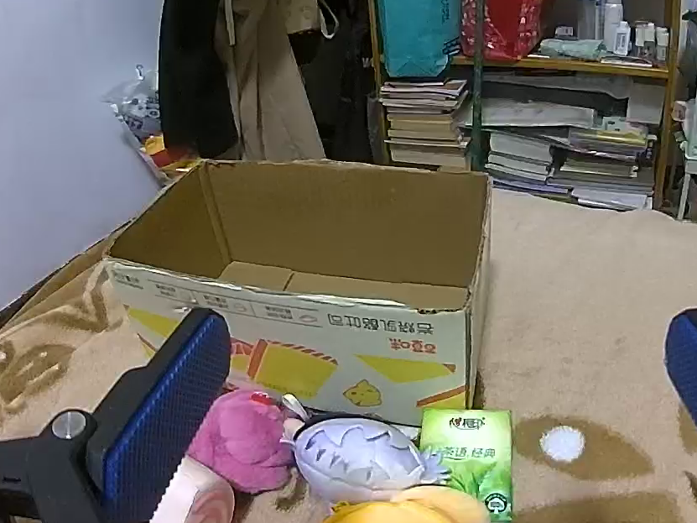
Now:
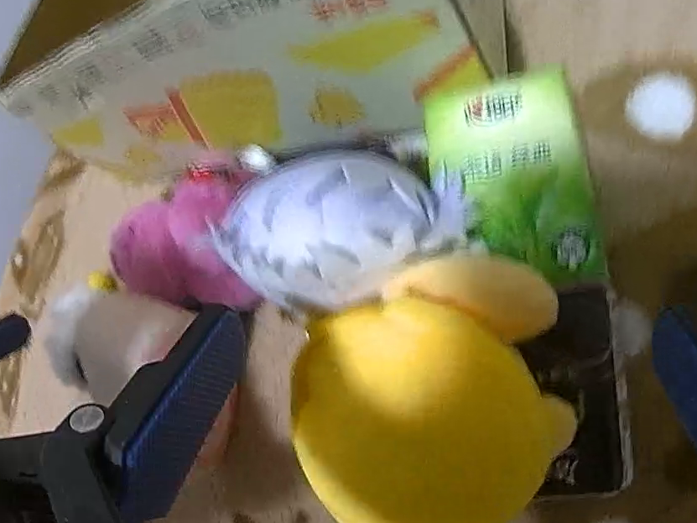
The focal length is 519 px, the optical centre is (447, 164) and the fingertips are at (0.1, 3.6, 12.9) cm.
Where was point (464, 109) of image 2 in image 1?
[449, 419]
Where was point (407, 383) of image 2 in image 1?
out of view
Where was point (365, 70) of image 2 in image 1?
[396, 381]
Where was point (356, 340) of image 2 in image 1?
[376, 515]
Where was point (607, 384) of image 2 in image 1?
out of view
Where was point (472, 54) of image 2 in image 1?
[463, 391]
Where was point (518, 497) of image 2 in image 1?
out of view
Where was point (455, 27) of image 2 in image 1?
[462, 376]
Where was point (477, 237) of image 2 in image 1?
[450, 484]
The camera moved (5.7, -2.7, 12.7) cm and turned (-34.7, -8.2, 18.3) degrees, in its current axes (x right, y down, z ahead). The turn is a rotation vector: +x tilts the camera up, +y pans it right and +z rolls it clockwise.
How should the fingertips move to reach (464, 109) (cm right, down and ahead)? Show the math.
Same point in image 1: (449, 419)
Lens distortion: too large to triangulate
Estimated depth ~ 18.3 cm
Right of the camera = (x - centre x) * depth / focal length = (464 - 447) * 18.3 / 519 = 0.6 cm
Down from the camera = (y - centre y) * depth / focal length = (109 - 164) * 18.3 / 519 = -1.9 cm
From the fingertips = (right, down, depth) - fingertips = (0.6, -1.9, 18.3) - (0.1, 3.6, 12.9) = (0.5, -5.5, 5.4) cm
Would closing now pinch that exact spot? no
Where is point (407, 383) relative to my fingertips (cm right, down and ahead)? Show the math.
Same point in image 1: out of view, so can't triangulate
Estimated depth ~ 11.8 cm
Right of the camera ~ -1.0 cm
Down from the camera ~ 5.3 cm
From the fingertips = (right, down, depth) - fingertips = (-1.0, 5.3, 11.8) - (0.1, 3.6, 12.9) = (-1.1, 1.7, -1.1) cm
Would closing now pinch that exact spot? maybe
